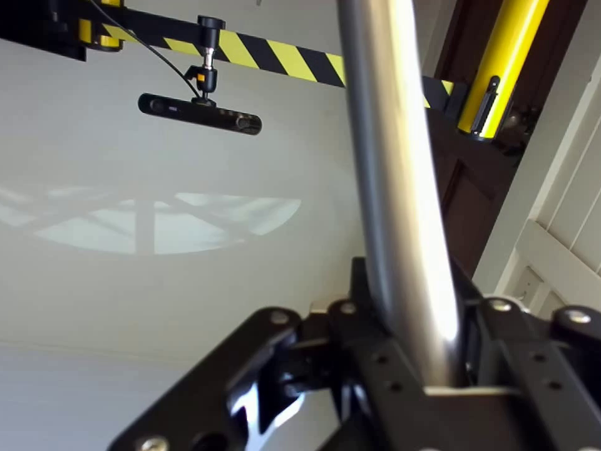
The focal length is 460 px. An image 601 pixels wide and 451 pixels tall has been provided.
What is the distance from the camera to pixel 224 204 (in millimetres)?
2229

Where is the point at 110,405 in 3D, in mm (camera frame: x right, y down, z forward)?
(-956, 909, 2359)

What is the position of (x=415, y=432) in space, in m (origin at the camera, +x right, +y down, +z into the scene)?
(0.019, 0.033, 0.073)

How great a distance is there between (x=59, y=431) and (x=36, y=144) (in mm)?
1327

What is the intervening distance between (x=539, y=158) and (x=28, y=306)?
2.539m

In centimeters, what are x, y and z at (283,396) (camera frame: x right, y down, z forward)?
(-0.4, 4.5, 12.1)

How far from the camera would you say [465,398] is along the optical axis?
9.3 cm

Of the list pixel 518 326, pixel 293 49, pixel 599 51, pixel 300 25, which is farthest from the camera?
pixel 300 25

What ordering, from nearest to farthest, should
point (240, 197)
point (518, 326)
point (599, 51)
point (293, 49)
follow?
point (518, 326) → point (293, 49) → point (599, 51) → point (240, 197)

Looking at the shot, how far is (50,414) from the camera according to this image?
226.4 cm

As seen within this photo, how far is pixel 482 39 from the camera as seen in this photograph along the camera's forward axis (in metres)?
1.572

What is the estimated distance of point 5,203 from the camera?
7.338 ft

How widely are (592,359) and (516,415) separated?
0.039 meters

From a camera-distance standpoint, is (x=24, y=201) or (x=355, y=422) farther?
(x=24, y=201)

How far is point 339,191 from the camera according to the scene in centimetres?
220.0

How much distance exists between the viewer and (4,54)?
193.3 cm

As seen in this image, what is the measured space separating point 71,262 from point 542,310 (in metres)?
2.202

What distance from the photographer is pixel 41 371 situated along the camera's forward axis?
98.00 inches

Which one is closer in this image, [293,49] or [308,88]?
[293,49]

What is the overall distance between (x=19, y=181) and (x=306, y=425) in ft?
6.108

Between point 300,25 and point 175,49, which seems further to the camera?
point 300,25

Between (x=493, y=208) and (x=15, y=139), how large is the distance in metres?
2.007

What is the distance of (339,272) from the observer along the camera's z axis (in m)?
2.398
